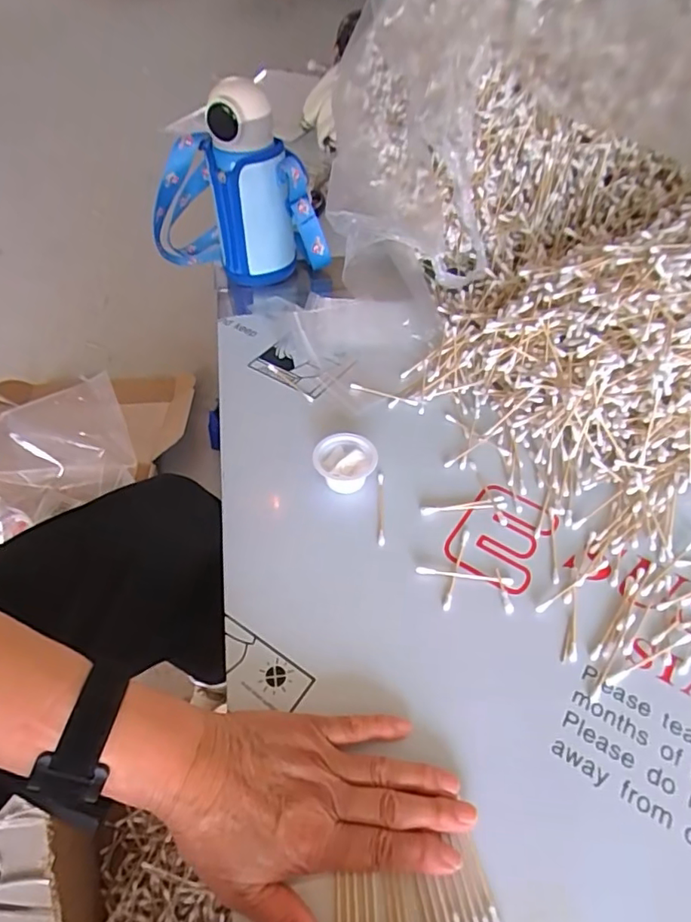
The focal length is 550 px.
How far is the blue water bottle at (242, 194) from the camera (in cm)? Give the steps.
Endpoints: (243, 77), (243, 286)
Real span ≈ 24.6 cm
Apparent span = 286 - 77 = 209 px
Depth = focal length · real span / apparent span = 550 · 24.6 / 209 = 64.7 cm
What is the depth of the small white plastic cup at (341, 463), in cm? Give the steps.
Endpoints: (312, 459), (378, 459)
Real span ≈ 5.8 cm
Apparent span = 378 - 312 = 66 px
Depth = focal length · real span / apparent span = 550 · 5.8 / 66 = 48.3 cm
